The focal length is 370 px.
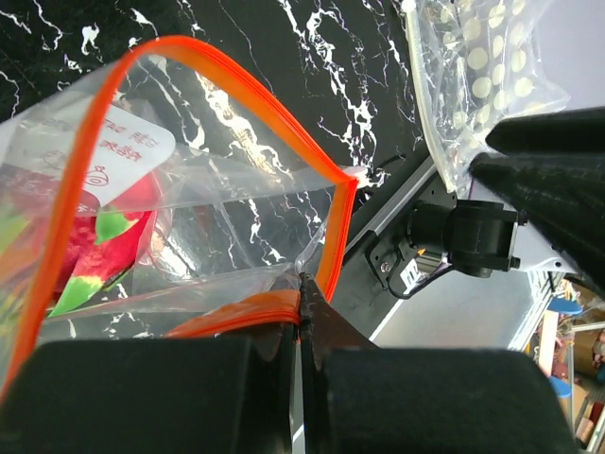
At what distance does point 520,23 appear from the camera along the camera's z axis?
1.666ft

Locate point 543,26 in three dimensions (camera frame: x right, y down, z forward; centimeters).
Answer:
(33.6, -28.6, 51.3)

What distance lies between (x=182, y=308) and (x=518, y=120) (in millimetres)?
297

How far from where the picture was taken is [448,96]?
51.9 centimetres

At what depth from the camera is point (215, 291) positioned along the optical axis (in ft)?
1.159

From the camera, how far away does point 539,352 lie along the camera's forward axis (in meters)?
2.558

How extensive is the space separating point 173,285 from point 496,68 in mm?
535

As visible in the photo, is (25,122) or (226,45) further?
(226,45)

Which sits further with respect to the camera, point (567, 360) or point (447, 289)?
point (567, 360)

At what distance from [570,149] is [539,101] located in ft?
1.753

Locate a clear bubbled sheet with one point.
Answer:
(473, 76)

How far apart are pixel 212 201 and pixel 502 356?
33.1cm

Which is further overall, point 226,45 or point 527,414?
point 226,45

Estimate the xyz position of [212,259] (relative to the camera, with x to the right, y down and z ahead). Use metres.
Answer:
(-0.088, 0.028, 0.355)

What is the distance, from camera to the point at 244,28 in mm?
340

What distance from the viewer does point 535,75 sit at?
1.818 feet

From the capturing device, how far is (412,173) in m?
0.518

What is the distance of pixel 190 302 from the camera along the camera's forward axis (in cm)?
34.1

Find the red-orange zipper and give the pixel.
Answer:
(236, 312)
